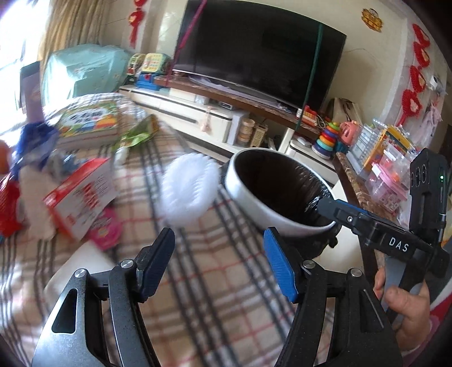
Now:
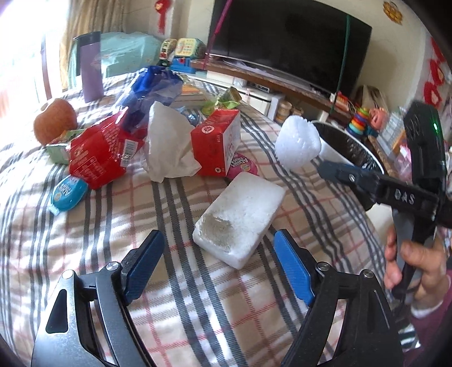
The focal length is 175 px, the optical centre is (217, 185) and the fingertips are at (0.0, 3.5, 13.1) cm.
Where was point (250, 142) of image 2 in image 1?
[137, 190]
